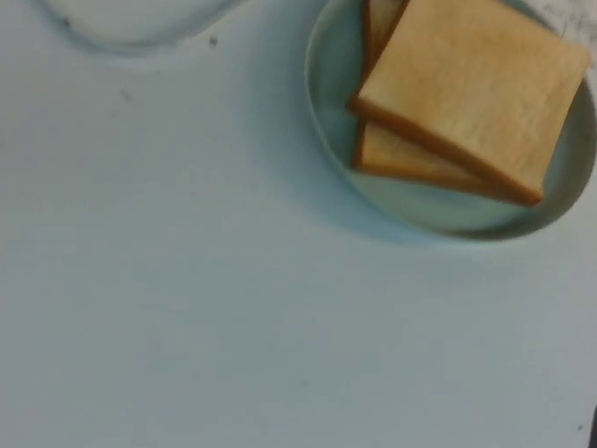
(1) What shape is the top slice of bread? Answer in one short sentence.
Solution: The top slice of bread is roughly square.
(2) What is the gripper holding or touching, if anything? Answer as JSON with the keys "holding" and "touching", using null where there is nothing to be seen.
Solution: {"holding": null, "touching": null}
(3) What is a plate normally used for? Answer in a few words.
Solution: Holding and serving food
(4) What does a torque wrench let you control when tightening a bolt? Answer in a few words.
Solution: How much torque is applied
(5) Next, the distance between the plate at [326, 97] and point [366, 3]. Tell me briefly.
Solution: Looks like 6.2 cm.
